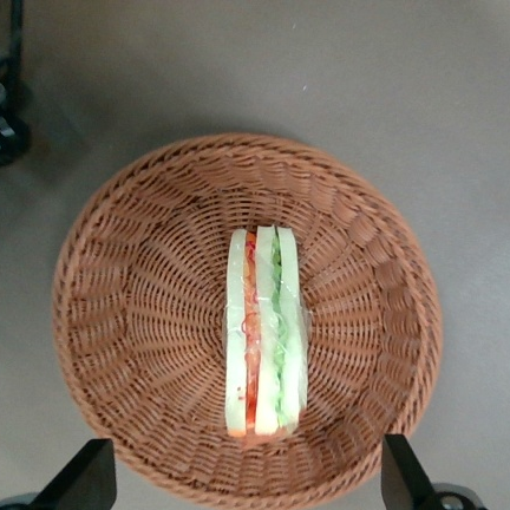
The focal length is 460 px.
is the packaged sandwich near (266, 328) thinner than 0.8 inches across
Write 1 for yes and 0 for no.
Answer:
0
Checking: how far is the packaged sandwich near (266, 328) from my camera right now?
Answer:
approx. 11.6 inches
